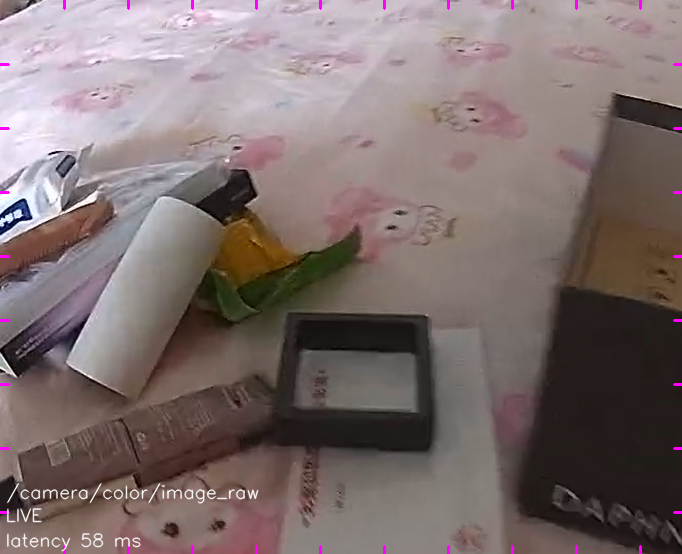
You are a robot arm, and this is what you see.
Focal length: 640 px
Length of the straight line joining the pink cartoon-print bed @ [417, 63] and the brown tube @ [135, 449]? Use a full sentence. The distance of the pink cartoon-print bed @ [417, 63] from the brown tube @ [135, 449] is about 50.4 cm.
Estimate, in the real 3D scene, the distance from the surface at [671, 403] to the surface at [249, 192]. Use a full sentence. The actual distance between the surface at [671, 403] and the surface at [249, 192] is close to 27.2 cm.
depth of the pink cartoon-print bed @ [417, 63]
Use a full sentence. In this image, the depth of the pink cartoon-print bed @ [417, 63] is roughly 62.9 cm.
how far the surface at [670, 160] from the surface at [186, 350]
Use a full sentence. The actual distance between the surface at [670, 160] and the surface at [186, 350] is close to 31.1 cm.
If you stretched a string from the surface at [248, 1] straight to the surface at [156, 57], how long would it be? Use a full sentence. A string stretched from the surface at [248, 1] to the surface at [156, 57] would measure 25.7 cm.
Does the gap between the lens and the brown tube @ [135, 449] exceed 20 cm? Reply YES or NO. YES
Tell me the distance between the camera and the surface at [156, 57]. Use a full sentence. The estimated depth of the surface at [156, 57] from the camera is 72.7 cm.
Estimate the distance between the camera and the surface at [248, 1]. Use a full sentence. The surface at [248, 1] sits 91.4 cm from the camera.
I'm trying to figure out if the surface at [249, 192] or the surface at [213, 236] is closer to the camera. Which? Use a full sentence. In the depth comparison of the surface at [249, 192] and the surface at [213, 236], the closer one is the surface at [213, 236].
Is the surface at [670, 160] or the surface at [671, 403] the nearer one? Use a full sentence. Between the surface at [671, 403] and the surface at [670, 160], the nearer to the camera turns out to be the surface at [671, 403].
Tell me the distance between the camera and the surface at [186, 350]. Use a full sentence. The distance between the lens and the surface at [186, 350] is 32.2 cm.
